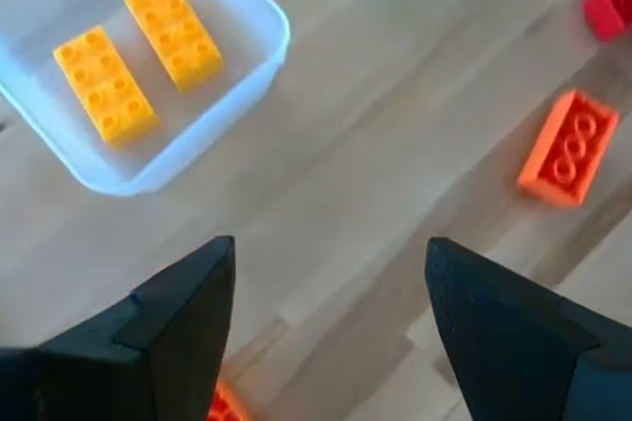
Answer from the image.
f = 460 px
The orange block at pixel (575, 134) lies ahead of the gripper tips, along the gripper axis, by 7.0 inches.
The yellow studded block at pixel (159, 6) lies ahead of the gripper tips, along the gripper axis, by 7.7 inches.
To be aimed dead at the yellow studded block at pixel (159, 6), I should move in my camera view up.
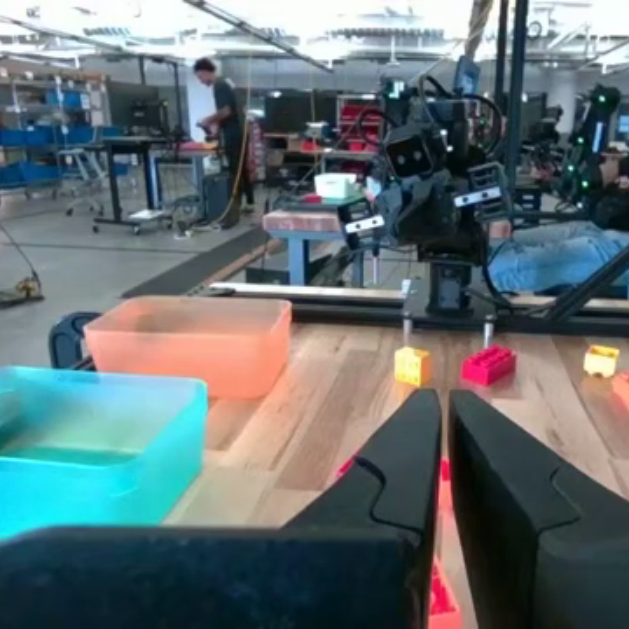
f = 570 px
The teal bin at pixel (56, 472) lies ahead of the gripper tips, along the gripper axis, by 7.1 inches.
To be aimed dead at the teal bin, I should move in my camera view down.
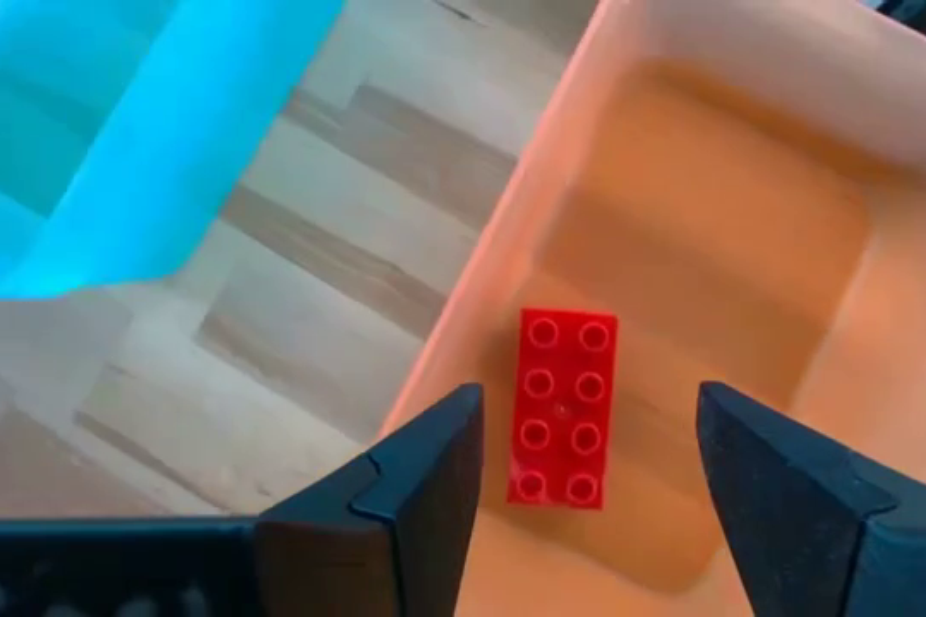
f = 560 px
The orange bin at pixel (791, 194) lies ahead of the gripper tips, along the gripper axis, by 4.3 inches.
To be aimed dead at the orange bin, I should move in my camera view up.
